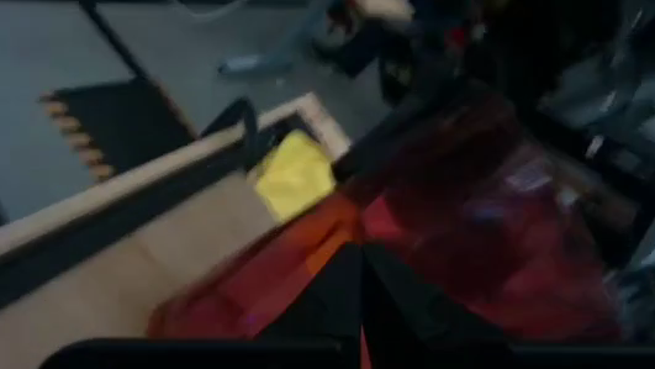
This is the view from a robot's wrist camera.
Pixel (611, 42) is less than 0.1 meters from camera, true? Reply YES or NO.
NO
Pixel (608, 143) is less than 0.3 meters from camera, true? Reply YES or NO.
YES
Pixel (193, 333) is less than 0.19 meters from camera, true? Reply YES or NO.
YES
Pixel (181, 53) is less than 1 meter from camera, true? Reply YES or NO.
NO
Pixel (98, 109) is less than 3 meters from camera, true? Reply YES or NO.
YES
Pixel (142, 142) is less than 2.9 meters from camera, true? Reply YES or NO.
YES
